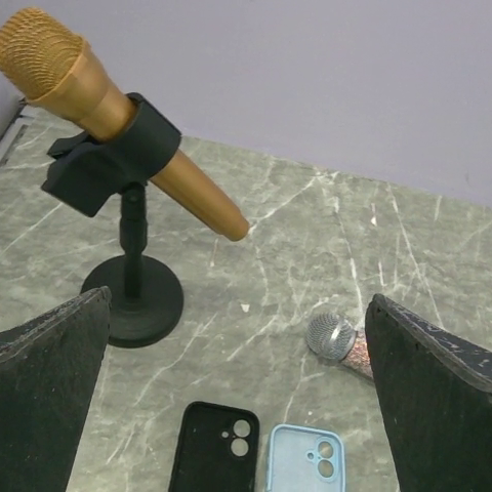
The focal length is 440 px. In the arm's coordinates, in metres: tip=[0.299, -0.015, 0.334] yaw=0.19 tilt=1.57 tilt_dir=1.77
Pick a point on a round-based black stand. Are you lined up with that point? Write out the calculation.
Round-based black stand: at (134, 298)
Where the gripper would land if it went straight down: (158, 489)
Offset right in the picture ≈ -0.053 m
Offset up in the picture ≈ 0.174 m
Picture right, in the arm's axes = (cos(yaw), sin(yaw)) = (cos(0.19), sin(0.19)) = (0.982, 0.189)
Picture up, in the arm's axes = (-sin(yaw), cos(yaw)) = (-0.189, 0.982)
Move = offset right * picture right + offset up * picture up = -0.053 * (0.982, 0.189) + 0.174 * (-0.189, 0.982) = (-0.085, 0.161) m
Target = tip + move = (0.299, -0.015) + (-0.085, 0.161) = (0.214, 0.146) m
Length of the move = sqrt((-0.085)^2 + 0.161^2) = 0.182 m
Lined up (within 0.02 m)? 0.182 >= 0.02, so no
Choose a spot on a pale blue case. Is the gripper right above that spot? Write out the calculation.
Pale blue case: at (303, 456)
Where the gripper would land if it went straight down: (158, 489)
Offset right in the picture ≈ 0.135 m
Offset up in the picture ≈ 0.036 m
Picture right, in the arm's axes = (cos(yaw), sin(yaw)) = (cos(0.19), sin(0.19)) = (0.982, 0.189)
Picture up, in the arm's axes = (-sin(yaw), cos(yaw)) = (-0.189, 0.982)
Move = offset right * picture right + offset up * picture up = 0.135 * (0.982, 0.189) + 0.036 * (-0.189, 0.982) = (0.126, 0.061) m
Target = tip + move = (0.299, -0.015) + (0.126, 0.061) = (0.425, 0.046) m
Length of the move = sqrt(0.126^2 + 0.061^2) = 0.140 m
Lined up (within 0.02 m)? 0.140 >= 0.02, so no
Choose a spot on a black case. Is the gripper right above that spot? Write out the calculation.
Black case: at (216, 446)
Where the gripper would land if it went straight down: (158, 489)
Offset right in the picture ≈ 0.049 m
Offset up in the picture ≈ 0.039 m
Picture right, in the arm's axes = (cos(yaw), sin(yaw)) = (cos(0.19), sin(0.19)) = (0.982, 0.189)
Picture up, in the arm's axes = (-sin(yaw), cos(yaw)) = (-0.189, 0.982)
Move = offset right * picture right + offset up * picture up = 0.049 * (0.982, 0.189) + 0.039 * (-0.189, 0.982) = (0.041, 0.048) m
Target = tip + move = (0.299, -0.015) + (0.041, 0.048) = (0.340, 0.033) m
Length of the move = sqrt(0.041^2 + 0.048^2) = 0.063 m
Lined up (within 0.02 m)? 0.063 >= 0.02, so no
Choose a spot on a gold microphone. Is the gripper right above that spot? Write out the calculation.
Gold microphone: at (98, 103)
Where the gripper would land if it went straight down: (158, 489)
Offset right in the picture ≈ -0.081 m
Offset up in the picture ≈ 0.152 m
Picture right, in the arm's axes = (cos(yaw), sin(yaw)) = (cos(0.19), sin(0.19)) = (0.982, 0.189)
Picture up, in the arm's axes = (-sin(yaw), cos(yaw)) = (-0.189, 0.982)
Move = offset right * picture right + offset up * picture up = -0.081 * (0.982, 0.189) + 0.152 * (-0.189, 0.982) = (-0.108, 0.134) m
Target = tip + move = (0.299, -0.015) + (-0.108, 0.134) = (0.191, 0.119) m
Length of the move = sqrt((-0.108)^2 + 0.134^2) = 0.172 m
Lined up (within 0.02 m)? 0.172 >= 0.02, so no
